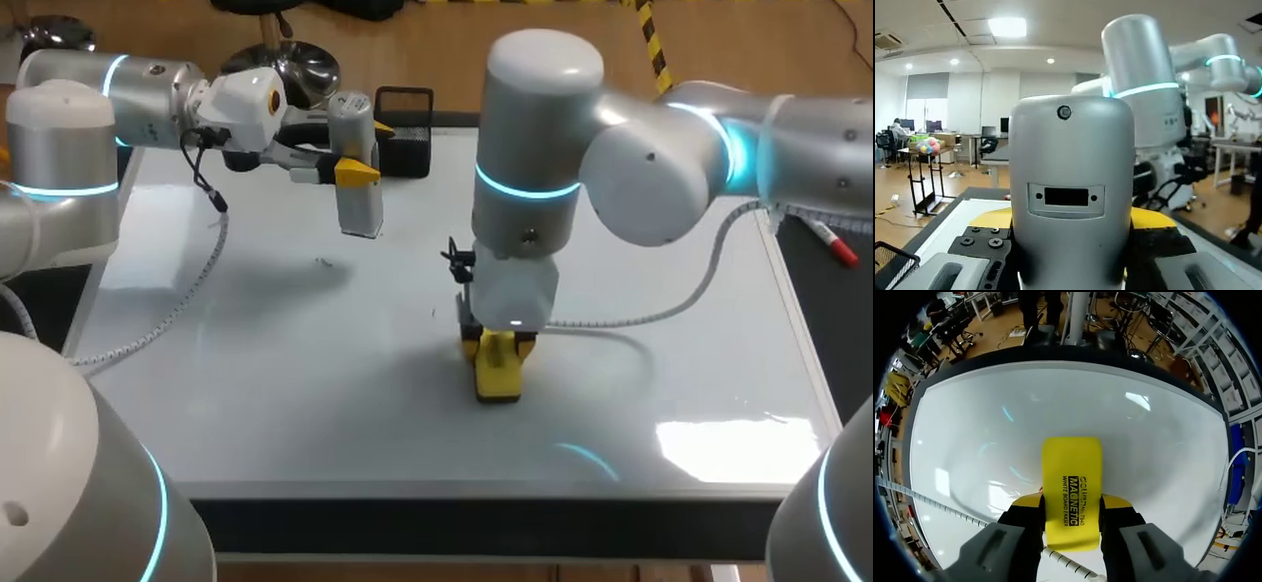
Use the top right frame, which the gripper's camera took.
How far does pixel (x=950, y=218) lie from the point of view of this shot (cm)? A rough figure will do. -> 45 cm
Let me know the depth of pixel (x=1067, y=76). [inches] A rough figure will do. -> 197 in
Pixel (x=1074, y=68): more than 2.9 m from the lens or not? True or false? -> true
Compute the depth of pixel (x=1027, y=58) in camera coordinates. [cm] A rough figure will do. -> 414 cm
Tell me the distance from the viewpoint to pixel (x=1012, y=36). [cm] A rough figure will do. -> 317 cm
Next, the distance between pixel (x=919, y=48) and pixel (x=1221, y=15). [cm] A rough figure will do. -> 556 cm
